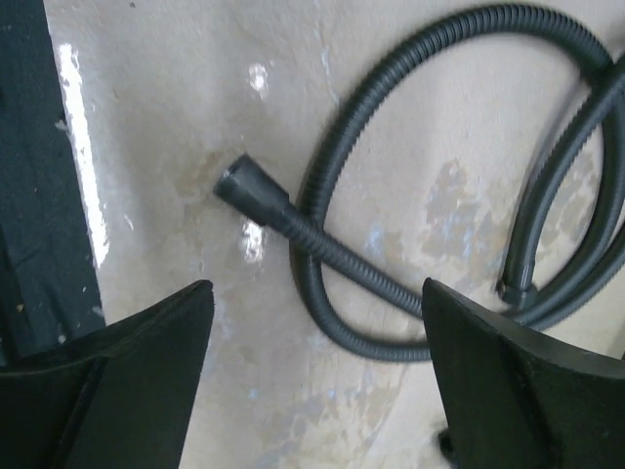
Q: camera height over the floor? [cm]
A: It's 17.5cm up.
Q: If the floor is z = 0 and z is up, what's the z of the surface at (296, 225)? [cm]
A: Its height is 1.7cm.
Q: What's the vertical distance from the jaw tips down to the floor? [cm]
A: I'd estimate 5.5cm.
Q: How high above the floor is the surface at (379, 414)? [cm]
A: Its height is 0.0cm.
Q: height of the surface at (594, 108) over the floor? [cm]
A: Its height is 1.6cm.
